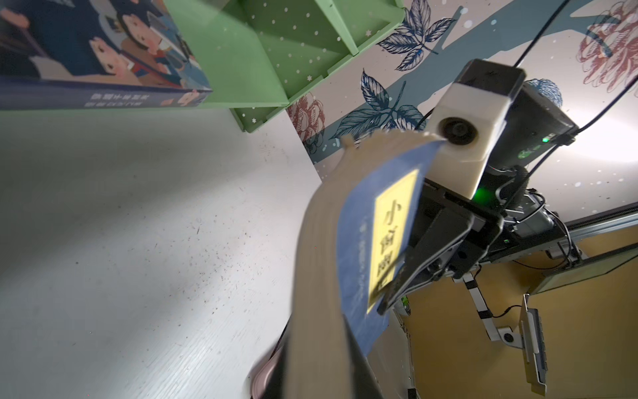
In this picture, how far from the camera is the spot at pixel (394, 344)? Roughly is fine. 30 in.
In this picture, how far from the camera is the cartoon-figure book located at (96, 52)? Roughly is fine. 5 in.
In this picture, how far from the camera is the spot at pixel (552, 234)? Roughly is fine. 15 in.
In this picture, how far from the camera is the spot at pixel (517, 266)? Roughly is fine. 28 in.
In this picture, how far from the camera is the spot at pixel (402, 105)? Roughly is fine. 27 in.
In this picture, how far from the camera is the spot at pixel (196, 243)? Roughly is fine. 12 in.
